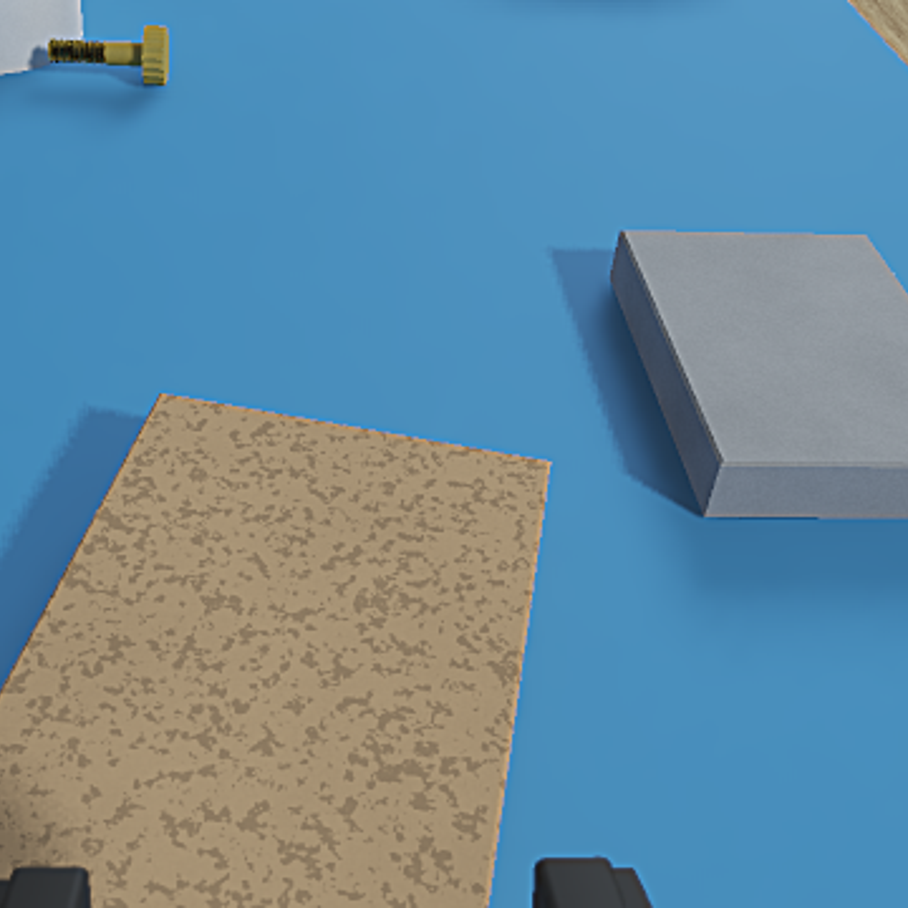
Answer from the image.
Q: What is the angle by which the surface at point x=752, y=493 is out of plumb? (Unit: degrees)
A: 0°
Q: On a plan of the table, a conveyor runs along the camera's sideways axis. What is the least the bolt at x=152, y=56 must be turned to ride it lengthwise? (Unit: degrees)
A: 4°
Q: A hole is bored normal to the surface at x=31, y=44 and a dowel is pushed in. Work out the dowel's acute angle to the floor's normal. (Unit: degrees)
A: 90°
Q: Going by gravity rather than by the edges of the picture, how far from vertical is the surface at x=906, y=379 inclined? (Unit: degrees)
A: 90°
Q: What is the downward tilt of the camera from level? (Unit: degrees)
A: 39°
